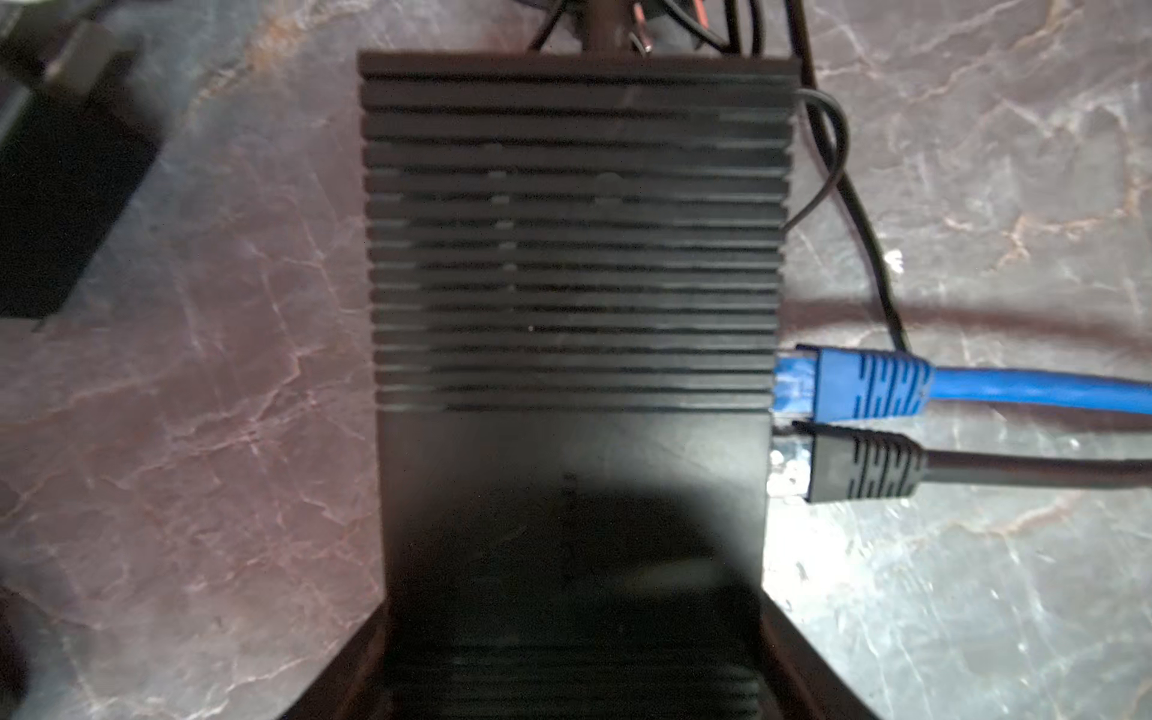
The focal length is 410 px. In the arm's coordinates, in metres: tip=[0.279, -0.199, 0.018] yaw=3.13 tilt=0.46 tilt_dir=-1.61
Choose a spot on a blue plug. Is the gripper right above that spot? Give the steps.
Blue plug: at (873, 389)
Where the gripper would land: (567, 565)
Gap right in the image ≈ 0.066 m
Gap up in the image ≈ 0.045 m
Image right, in the arm's axes = (cos(yaw), sin(yaw)) = (cos(3.13), sin(3.13)) = (-1.000, 0.012)
Image up, in the arm's axes = (-sin(yaw), cos(yaw)) = (-0.012, -1.000)
Move = gap right × image right + gap up × image up = 0.066 × (-1.000, 0.012) + 0.045 × (-0.012, -1.000) = (-0.067, -0.044) m
Goal = tip + move = (0.279, -0.199) + (-0.067, -0.044) = (0.212, -0.243) m
Distance to move = √((-0.067)² + (-0.044)²) = 0.080 m
Lined up (within 0.02 m)? 0.080 ≥ 0.02, so no
